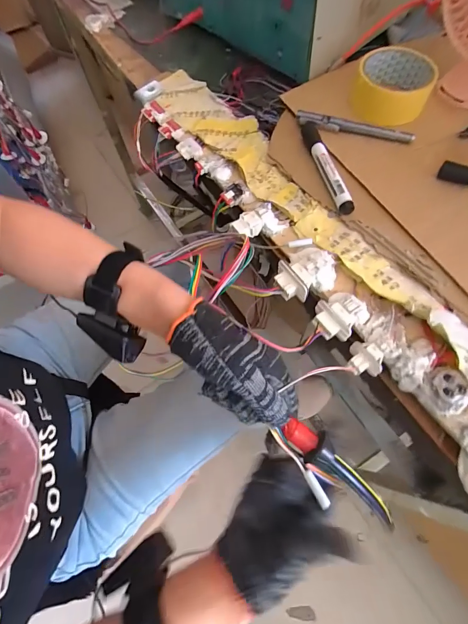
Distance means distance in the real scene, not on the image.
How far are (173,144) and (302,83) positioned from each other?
0.650 ft

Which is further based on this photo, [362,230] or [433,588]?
[433,588]

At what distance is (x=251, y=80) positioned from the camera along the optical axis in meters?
0.503

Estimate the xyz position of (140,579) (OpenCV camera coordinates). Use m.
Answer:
(-0.088, 0.252, 0.311)

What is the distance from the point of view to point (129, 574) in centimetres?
31.8

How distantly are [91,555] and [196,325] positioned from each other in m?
0.380

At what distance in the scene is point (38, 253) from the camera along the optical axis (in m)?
0.291

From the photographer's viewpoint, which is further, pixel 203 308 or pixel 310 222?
pixel 310 222

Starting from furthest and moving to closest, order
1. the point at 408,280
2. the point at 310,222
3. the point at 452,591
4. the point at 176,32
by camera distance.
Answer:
the point at 452,591
the point at 176,32
the point at 310,222
the point at 408,280

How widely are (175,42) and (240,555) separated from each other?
704 millimetres

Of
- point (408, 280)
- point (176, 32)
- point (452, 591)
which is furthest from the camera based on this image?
point (452, 591)

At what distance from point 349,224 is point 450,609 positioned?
40.59 inches

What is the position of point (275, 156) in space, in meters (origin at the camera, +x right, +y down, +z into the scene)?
(0.052, -0.191, 0.407)

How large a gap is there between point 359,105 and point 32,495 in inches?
21.04

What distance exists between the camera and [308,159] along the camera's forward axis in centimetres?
39.3

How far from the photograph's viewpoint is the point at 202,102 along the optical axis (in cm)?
45.4

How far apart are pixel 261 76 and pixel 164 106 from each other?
0.506 feet

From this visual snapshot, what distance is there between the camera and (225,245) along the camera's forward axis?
0.359 metres

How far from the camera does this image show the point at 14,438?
0.820 ft

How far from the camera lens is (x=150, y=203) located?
1090mm

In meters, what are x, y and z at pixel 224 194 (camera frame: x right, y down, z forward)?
(-0.011, -0.137, 0.382)

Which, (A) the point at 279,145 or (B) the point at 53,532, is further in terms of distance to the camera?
(A) the point at 279,145

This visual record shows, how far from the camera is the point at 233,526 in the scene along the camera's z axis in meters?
0.302
